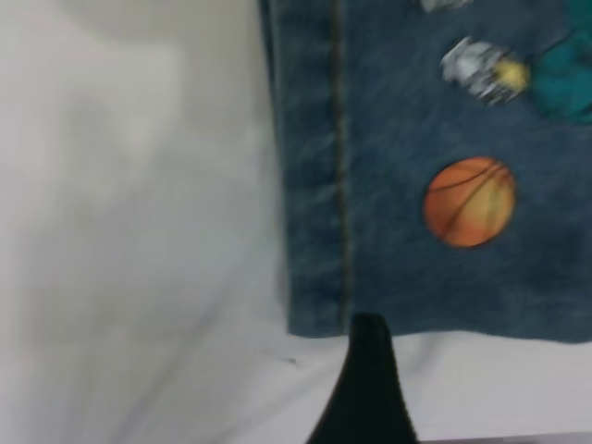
Camera-to-surface at <296, 127> range (centimetres)? Roughly is fine. Say it as you would aloud.
Answer: Seventeen centimetres
Please compute the straight-line distance between the surface at <296, 127> and the surface at <17, 290>. Give it in centimetres. Roughly is fine. Say it as you would aloud.
Answer: Ten centimetres
how far away is the surface at <162, 321> from the camera in this shot
Give it in centimetres. Roughly is fine. Say it as you would aloud.
Answer: Nineteen centimetres
